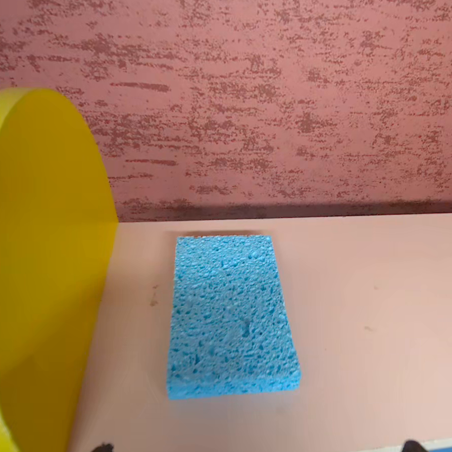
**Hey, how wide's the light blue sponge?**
2.9 inches

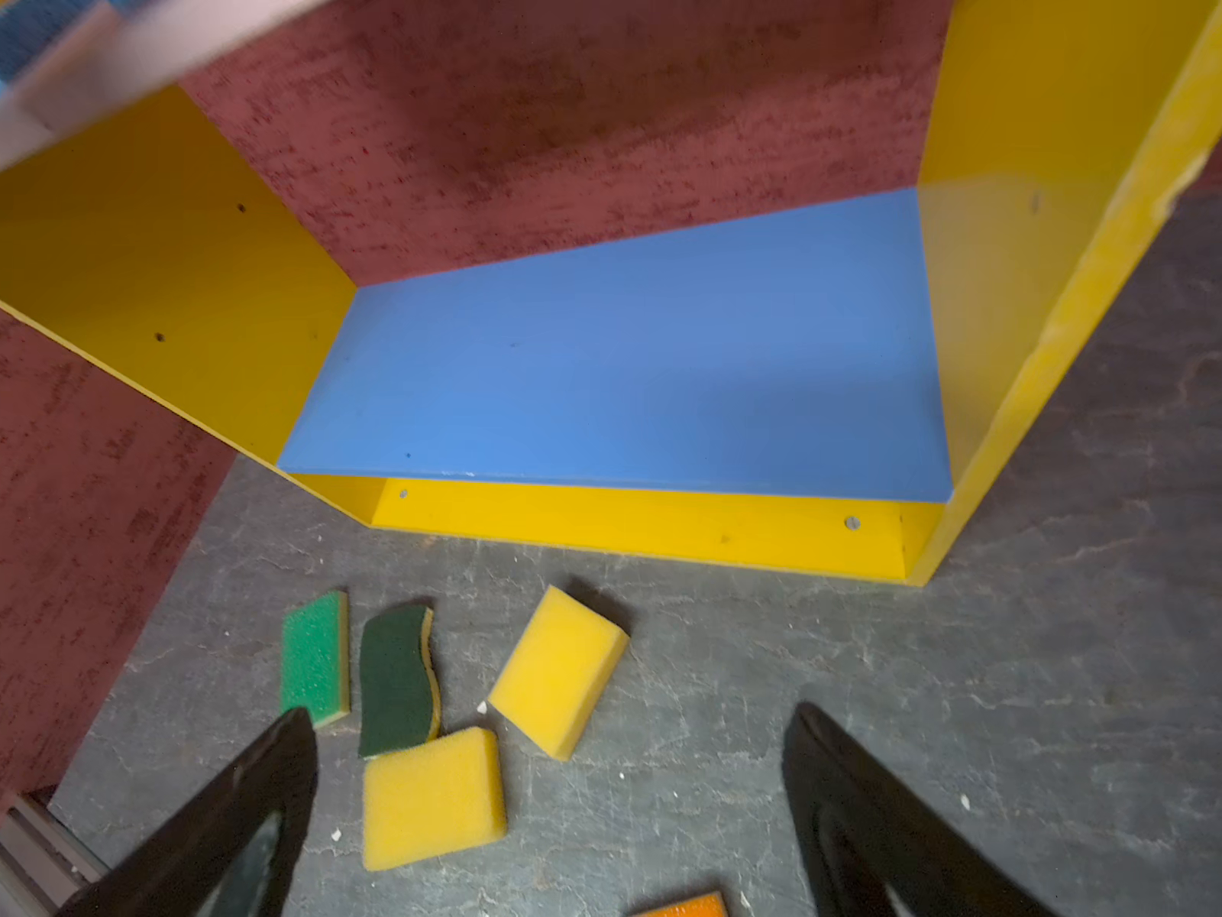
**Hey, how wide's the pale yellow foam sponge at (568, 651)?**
2.9 inches

